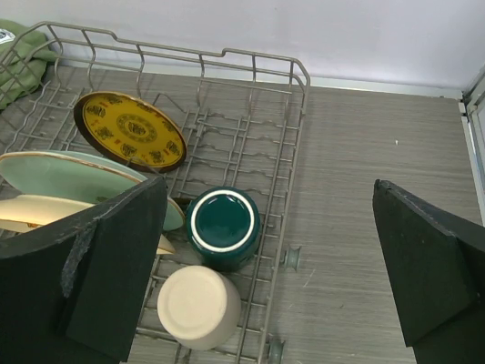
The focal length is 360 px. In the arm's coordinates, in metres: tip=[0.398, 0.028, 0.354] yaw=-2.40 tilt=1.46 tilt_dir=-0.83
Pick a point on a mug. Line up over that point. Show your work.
Mug: at (222, 226)
Where the gripper would land: (269, 312)
Offset right in the image: about -0.052 m
Offset up in the image: about 0.075 m
Image right, in the arm's axes = (cos(yaw), sin(yaw)) = (cos(-2.40), sin(-2.40)) = (-0.737, -0.675)
Image up, in the arm's axes = (-sin(yaw), cos(yaw)) = (0.675, -0.737)
Move = offset right * image right + offset up * image up = -0.052 * (-0.737, -0.675) + 0.075 * (0.675, -0.737) = (0.089, -0.020) m
New position = tip + move = (0.398, 0.028) + (0.089, -0.020) = (0.487, 0.008) m
Distance to move = sqrt(0.089^2 + (-0.020)^2) = 0.091 m
Lined up before the move (within 0.02 m)? 0.091 >= 0.02, so no
